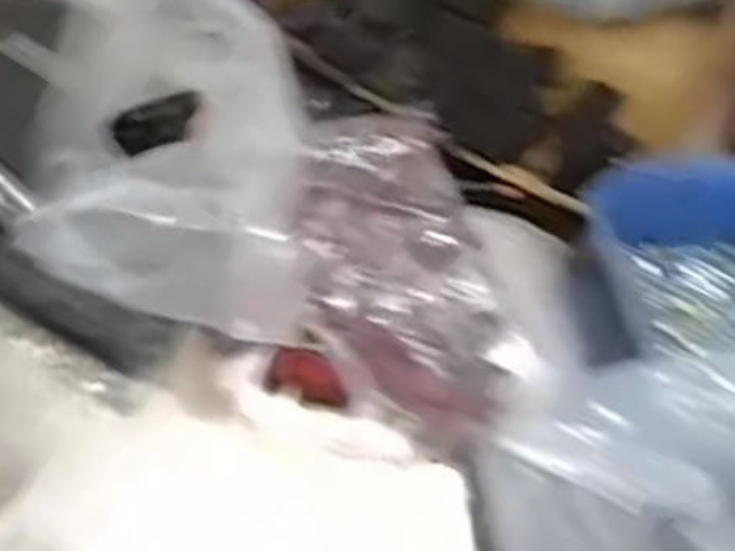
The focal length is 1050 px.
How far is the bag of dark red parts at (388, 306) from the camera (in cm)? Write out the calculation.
Edges: (405, 113), (437, 456)
Actual size ≈ 16.7 cm
Size in pixels = √((437 − 405)² + (456 − 113)²) = 344 px
Distance from the camera = focal length × actual size ÷ size in pixels = 1050 × 16.7 ÷ 344 = 51.0 cm
